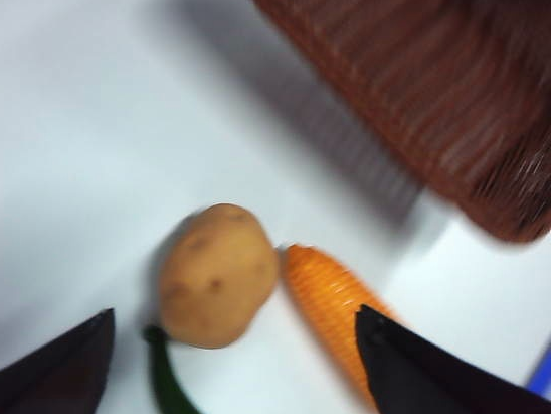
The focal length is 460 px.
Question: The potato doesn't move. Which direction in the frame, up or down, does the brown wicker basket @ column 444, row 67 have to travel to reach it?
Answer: Down.

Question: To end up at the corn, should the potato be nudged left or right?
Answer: Right.

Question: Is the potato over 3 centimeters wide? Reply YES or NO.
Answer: YES.

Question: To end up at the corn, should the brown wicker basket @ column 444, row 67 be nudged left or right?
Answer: Left.

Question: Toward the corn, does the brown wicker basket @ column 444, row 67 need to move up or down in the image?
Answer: Down.

